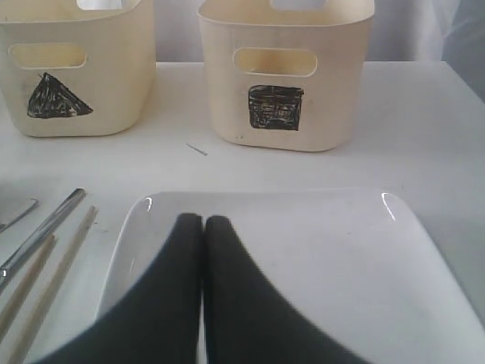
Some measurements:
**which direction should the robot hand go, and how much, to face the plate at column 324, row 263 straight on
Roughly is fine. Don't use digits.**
right ten centimetres and down sixteen centimetres

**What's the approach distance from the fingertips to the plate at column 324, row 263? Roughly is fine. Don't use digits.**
twenty centimetres

